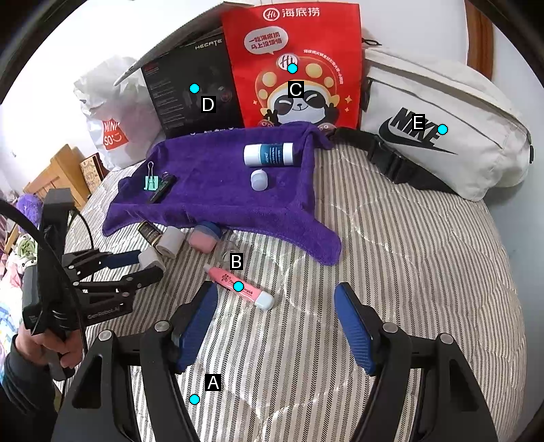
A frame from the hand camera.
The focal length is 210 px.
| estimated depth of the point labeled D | 329 mm. |
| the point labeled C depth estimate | 274 mm. |
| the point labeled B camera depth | 198 mm. |
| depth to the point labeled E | 206 mm. |
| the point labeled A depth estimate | 136 mm. |
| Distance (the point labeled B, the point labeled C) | 343 mm. |
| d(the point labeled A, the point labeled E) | 447 mm. |
